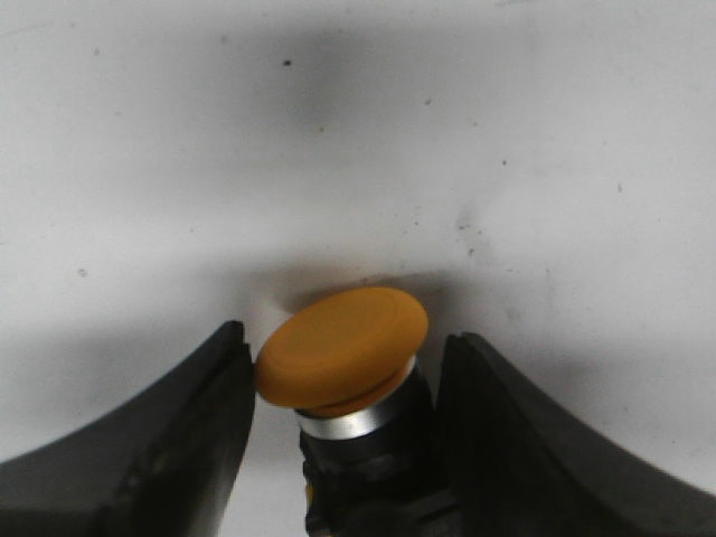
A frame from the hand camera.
- The surface at (552, 511) and the yellow cap at (342, 344): distance?
Options: 1.3cm | 2.6cm | 5.2cm
- 5.2cm
- Report the point-to-point distance between the surface at (232, 449) and the surface at (59, 18).
Options: 5.1cm | 9.4cm
- 9.4cm
- How far is the yellow cap at (342, 344) from me, looking through this camera?
Options: 16.6cm | 11.3cm
- 11.3cm
- How far back from the lens is the surface at (604, 301)?
Options: 23.0cm | 14.1cm | 8.7cm | 5.3cm
- 14.1cm
- Camera distance of the surface at (552, 511)?
Options: 4.5cm | 7.2cm
- 7.2cm
- Roughly how far is the surface at (84, 69) from the surface at (604, 301) in the actual scene?
Options: 7.0cm | 13.4cm
- 13.4cm
- What's the z-distance of the surface at (232, 449) from the camera?
Options: 21.1cm | 10.1cm | 43.7cm | 4.9cm
- 10.1cm
